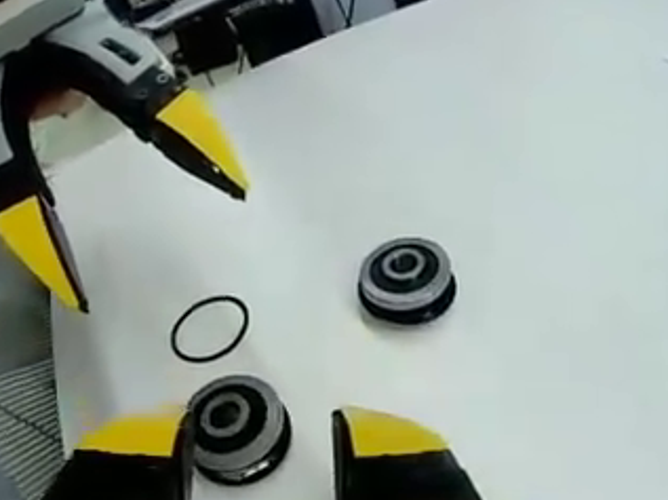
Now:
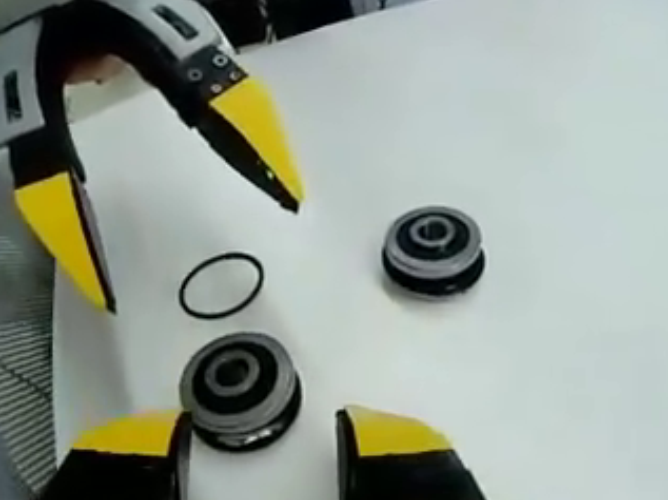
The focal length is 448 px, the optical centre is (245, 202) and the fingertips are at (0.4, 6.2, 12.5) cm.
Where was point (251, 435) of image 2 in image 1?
[247, 469]
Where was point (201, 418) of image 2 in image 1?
[200, 455]
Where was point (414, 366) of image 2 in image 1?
[393, 391]
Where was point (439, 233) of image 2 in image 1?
[410, 264]
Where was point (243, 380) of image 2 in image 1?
[235, 421]
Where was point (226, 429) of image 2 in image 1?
[223, 466]
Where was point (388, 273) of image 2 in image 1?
[365, 306]
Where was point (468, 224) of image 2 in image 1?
[438, 253]
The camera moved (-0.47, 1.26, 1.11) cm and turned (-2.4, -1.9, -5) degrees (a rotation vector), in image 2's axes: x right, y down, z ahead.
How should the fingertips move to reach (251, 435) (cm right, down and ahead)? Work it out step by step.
Same point in image 1: (247, 469)
Lens distortion: too large to triangulate
Depth by eye ~ 13.3 cm
Right of the camera ~ 0.2 cm
Down from the camera ~ 7.6 cm
From the fingertips = (right, down, depth) - fingertips = (0.2, 7.6, 13.3) - (0.4, 6.2, 12.5) = (-0.2, 1.4, 0.8) cm
Is that point where the fingertips would close? maybe
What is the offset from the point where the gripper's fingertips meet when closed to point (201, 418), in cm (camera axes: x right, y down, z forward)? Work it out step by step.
Same point in image 1: (200, 455)
Lens distortion: too large to triangulate
Depth by eye ~ 13.7 cm
Right of the camera ~ -1.5 cm
Down from the camera ~ 7.2 cm
From the fingertips = (right, down, depth) - fingertips = (-1.5, 7.2, 13.7) - (0.4, 6.2, 12.5) = (-1.9, 1.0, 1.2) cm
Is that point where the fingertips would close? maybe
